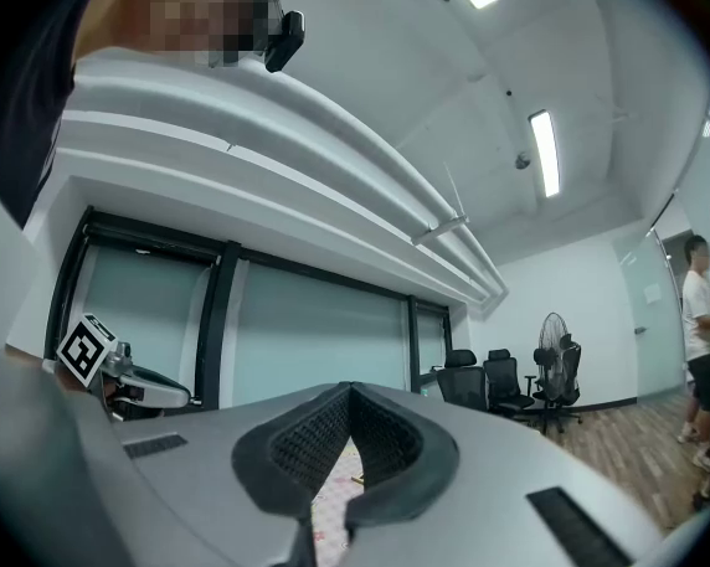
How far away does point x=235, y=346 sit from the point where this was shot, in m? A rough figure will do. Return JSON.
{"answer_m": 0.89}

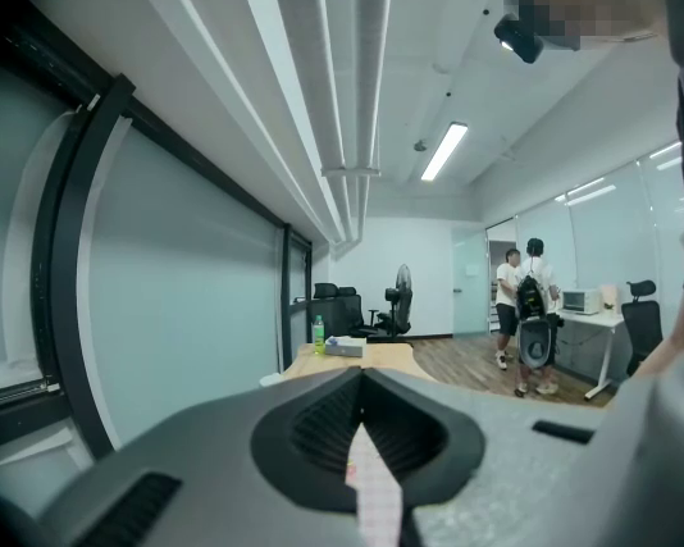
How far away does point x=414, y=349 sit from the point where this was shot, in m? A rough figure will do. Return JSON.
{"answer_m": 2.94}

